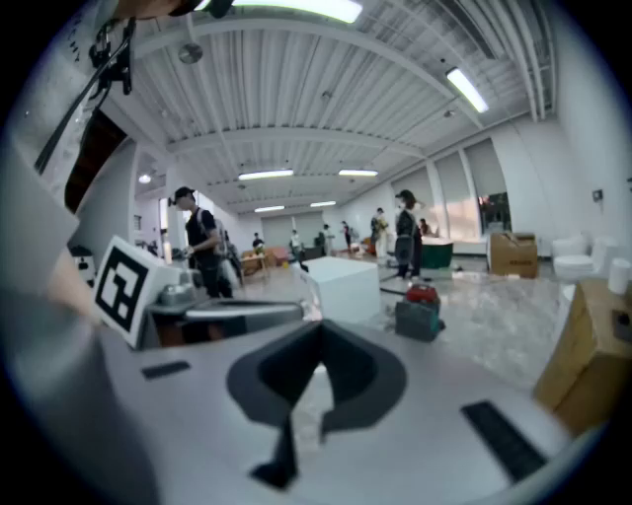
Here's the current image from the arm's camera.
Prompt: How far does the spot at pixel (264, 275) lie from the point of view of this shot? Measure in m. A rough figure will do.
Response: 5.0m

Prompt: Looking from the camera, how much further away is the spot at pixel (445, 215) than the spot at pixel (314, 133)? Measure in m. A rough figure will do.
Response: 0.9m

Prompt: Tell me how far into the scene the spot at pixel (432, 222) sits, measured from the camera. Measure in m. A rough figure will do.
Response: 3.6m

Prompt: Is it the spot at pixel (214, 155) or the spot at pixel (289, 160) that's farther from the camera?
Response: the spot at pixel (289, 160)

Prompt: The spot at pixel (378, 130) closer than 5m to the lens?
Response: yes

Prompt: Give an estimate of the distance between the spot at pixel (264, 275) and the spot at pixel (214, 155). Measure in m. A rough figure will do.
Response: 3.9m

